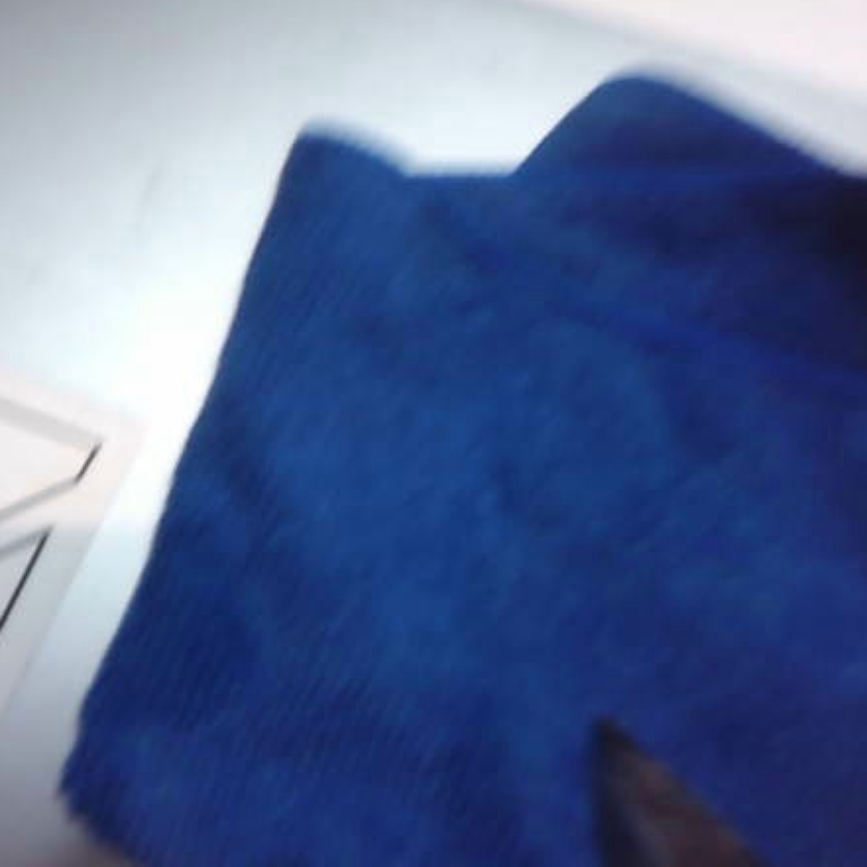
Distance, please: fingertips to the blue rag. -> 78 millimetres.
